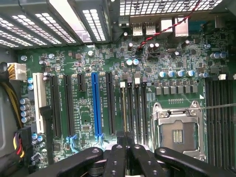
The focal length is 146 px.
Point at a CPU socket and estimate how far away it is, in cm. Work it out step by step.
Pixel: (177, 134)
Opposite edges: (151, 132), (203, 130)
Span in pixels = sqrt((203 - 151)**2 + (132 - 130)**2) = 52 px
Real span ~ 7.8 cm
Depth = focal length * real span / span in pixels = 146 * 7.8 / 52 = 21.9 cm
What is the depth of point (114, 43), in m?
0.216
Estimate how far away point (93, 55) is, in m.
0.216
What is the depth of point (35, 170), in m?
0.221
